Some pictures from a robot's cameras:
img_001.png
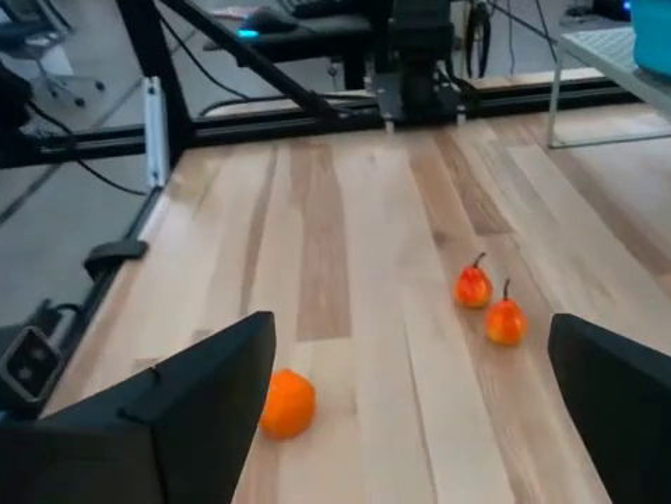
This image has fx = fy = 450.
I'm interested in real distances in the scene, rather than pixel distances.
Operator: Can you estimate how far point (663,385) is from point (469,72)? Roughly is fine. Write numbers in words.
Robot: One thousand five hundred ninety-one millimetres.
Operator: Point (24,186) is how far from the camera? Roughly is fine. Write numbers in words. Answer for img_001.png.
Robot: Two thousand six hundred seventeen millimetres.
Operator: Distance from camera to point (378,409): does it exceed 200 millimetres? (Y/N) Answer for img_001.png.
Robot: Y.
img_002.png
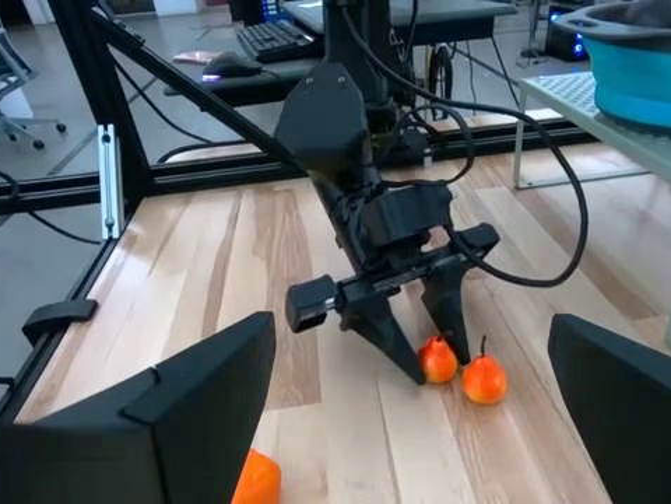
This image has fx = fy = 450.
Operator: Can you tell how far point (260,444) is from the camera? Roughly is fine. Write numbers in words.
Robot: Three hundred fifteen millimetres.
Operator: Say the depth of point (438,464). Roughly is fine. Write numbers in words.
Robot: Two hundred eighty-four millimetres.
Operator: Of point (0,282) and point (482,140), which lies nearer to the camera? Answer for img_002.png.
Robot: Point (482,140).
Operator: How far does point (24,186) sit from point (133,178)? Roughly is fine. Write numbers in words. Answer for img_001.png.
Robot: Two thousand four hundred fifteen millimetres.
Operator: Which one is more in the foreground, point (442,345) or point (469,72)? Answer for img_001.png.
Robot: Point (442,345).
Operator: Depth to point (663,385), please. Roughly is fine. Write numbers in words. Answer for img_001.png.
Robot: Sixty-six millimetres.
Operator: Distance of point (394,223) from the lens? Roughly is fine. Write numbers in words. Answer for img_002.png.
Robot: Three hundred seven millimetres.
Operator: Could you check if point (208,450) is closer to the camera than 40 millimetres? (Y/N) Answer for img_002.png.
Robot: N.
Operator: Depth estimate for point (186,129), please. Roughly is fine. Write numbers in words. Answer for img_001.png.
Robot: Six hundred eighty-four millimetres.
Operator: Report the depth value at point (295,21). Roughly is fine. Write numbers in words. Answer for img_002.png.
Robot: One thousand two hundred twenty-five millimetres.
